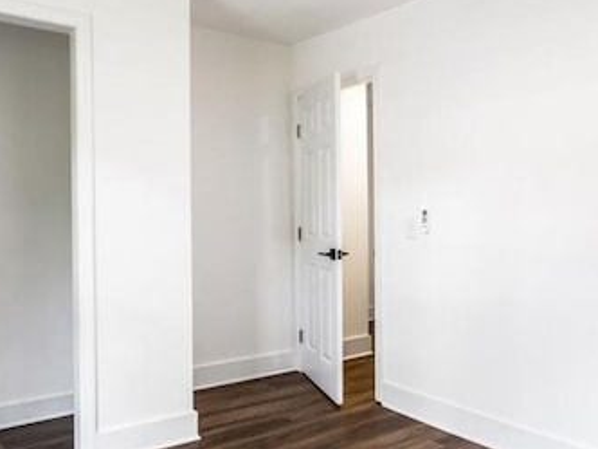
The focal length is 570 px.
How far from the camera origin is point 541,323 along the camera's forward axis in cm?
283

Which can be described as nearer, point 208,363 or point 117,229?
point 117,229

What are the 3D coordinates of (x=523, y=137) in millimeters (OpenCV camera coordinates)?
(1126, -440, 2887)

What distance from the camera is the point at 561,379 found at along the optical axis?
276 centimetres

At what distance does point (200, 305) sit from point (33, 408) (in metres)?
1.21

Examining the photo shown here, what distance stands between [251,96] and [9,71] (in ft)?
5.39

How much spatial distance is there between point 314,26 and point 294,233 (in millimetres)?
1545

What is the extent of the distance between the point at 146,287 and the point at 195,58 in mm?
1783

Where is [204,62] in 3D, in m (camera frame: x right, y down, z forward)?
(-0.68, -1.16, 3.98)

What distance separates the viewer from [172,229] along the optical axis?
305 centimetres

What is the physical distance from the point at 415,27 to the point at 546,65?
3.01ft

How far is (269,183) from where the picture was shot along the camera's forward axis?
435 centimetres

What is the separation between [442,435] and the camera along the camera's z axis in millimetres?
3212

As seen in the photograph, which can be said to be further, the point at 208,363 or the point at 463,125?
the point at 208,363

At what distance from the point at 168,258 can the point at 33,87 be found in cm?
140

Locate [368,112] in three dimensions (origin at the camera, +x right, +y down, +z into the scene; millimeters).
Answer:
(614, -1006, 5075)

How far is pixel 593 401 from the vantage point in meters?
2.64

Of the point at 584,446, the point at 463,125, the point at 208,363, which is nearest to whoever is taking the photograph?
the point at 584,446

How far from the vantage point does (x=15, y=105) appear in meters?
3.31

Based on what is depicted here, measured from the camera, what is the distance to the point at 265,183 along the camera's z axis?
4.33 m

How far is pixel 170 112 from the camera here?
3.02 meters

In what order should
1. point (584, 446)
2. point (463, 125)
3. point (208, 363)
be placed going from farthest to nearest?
point (208, 363) → point (463, 125) → point (584, 446)

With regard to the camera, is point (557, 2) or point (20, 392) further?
point (20, 392)
